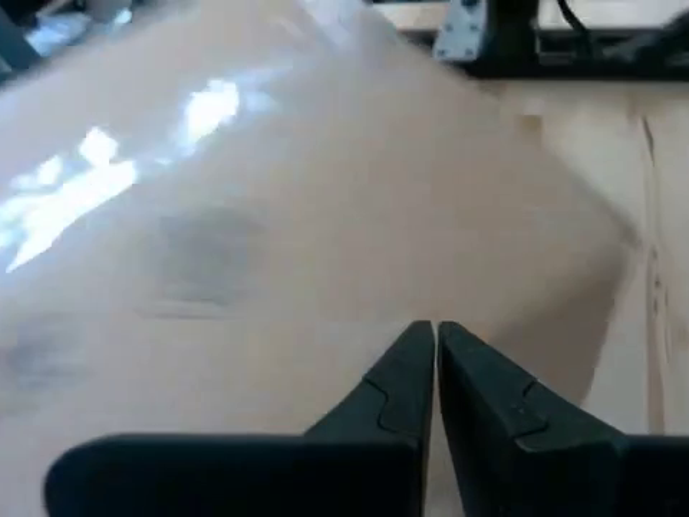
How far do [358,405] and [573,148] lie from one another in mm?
440

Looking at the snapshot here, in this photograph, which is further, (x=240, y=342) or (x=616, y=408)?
(x=616, y=408)

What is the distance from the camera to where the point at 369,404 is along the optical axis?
0.216ft

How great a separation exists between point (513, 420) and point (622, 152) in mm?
440

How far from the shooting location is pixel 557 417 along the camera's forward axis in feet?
0.20

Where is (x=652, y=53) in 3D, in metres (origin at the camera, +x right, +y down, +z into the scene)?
(0.307, -0.204, 0.434)

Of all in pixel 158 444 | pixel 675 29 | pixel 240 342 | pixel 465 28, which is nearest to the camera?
pixel 158 444

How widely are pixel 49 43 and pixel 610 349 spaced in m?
1.86

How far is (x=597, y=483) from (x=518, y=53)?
0.54 metres

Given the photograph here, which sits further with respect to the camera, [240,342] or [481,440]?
[240,342]

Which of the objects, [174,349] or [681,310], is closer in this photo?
[174,349]

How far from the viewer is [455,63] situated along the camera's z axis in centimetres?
51.6

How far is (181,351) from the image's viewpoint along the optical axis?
0.597 feet

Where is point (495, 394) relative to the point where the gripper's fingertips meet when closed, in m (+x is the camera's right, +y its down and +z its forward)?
(0.002, 0.000, -0.040)

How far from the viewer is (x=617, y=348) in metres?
0.30

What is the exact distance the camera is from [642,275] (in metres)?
0.33

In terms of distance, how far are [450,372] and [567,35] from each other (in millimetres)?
534

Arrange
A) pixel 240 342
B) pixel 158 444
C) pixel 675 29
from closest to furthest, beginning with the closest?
pixel 158 444, pixel 240 342, pixel 675 29

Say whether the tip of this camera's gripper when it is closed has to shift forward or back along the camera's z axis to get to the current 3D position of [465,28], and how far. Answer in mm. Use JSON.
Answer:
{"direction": "forward", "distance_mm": 433}

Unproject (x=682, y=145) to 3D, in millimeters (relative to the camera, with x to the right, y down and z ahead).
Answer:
(313, -105, 400)

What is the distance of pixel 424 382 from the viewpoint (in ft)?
0.24

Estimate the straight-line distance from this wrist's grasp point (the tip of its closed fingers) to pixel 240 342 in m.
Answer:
0.09

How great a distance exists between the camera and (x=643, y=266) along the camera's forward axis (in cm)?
33.7

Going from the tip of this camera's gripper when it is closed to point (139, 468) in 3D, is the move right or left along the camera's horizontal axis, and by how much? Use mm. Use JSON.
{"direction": "left", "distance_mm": 36}

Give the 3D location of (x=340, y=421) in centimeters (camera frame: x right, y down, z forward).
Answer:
(0.0, 2.2, 6.2)

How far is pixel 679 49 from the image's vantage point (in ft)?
1.38

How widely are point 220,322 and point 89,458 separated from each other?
0.15 m
